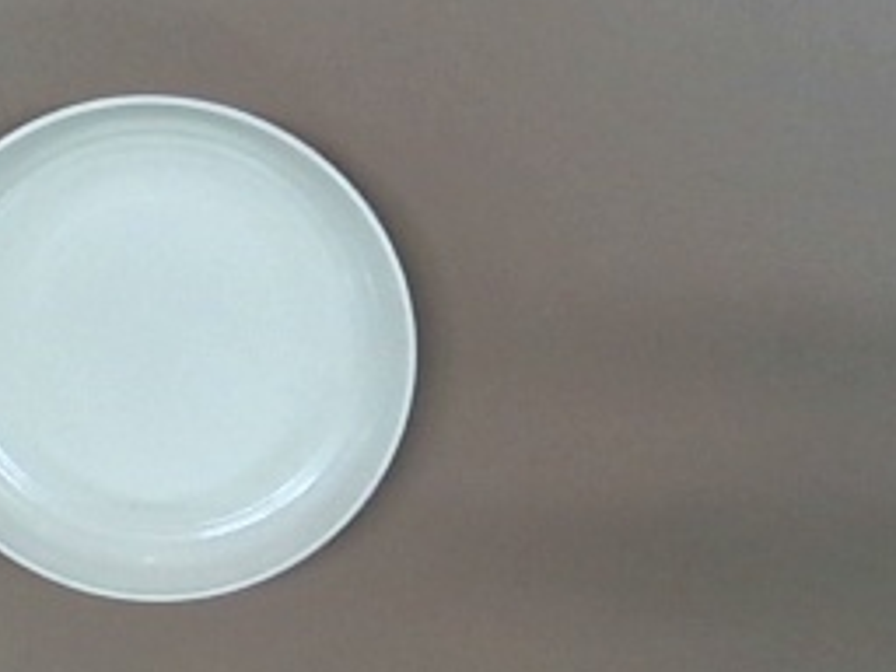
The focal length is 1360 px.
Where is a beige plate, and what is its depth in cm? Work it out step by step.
Pixel: (159, 348)
Opposite edges: (154, 96), (154, 600)
Size in the image = 600 - 96 = 504 px
Physical size ≈ 20.1 cm
Distance from the camera = focal length * physical size / size in the image = 1360 * 20.1 / 504 = 54.2 cm
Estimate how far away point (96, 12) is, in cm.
50.6
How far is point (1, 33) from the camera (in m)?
0.508
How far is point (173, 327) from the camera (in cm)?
53.4
